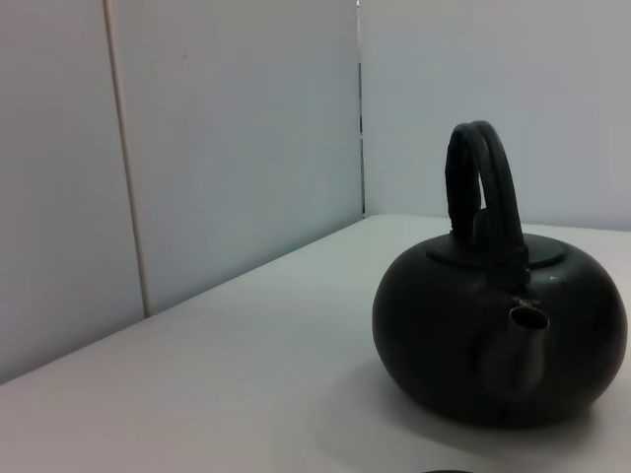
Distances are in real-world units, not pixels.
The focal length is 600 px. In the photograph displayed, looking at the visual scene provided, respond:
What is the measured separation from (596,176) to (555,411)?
0.45 meters

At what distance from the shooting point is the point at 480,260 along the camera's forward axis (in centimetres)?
30.6

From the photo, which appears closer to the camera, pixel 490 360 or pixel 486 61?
pixel 490 360

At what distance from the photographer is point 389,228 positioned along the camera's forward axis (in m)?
0.74

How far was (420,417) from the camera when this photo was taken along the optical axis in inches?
13.01

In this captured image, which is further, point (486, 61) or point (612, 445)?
point (486, 61)

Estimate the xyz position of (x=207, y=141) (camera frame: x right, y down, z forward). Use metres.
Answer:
(-0.091, -0.088, 0.540)

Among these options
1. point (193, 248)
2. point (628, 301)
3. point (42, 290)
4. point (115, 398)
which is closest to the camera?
point (115, 398)

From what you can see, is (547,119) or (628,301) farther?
(547,119)

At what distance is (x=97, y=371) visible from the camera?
41.1 centimetres

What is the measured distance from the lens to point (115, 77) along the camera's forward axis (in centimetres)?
45.1

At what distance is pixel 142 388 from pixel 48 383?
6.7 centimetres

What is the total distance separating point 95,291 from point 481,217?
0.30 meters

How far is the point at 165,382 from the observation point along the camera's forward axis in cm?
38.7

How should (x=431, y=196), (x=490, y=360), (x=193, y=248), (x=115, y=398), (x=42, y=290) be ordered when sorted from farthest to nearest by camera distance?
(x=431, y=196)
(x=193, y=248)
(x=42, y=290)
(x=115, y=398)
(x=490, y=360)

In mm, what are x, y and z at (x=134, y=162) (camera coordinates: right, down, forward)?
(-137, -61, 475)

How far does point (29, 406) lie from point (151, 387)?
7.2 cm

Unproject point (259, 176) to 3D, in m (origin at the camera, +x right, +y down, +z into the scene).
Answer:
(-0.050, -0.063, 0.611)

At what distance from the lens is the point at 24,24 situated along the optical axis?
387 mm

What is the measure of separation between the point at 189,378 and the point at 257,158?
277 millimetres

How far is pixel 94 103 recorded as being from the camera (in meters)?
0.44

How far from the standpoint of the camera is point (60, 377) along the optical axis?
404mm

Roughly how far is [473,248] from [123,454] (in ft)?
0.70
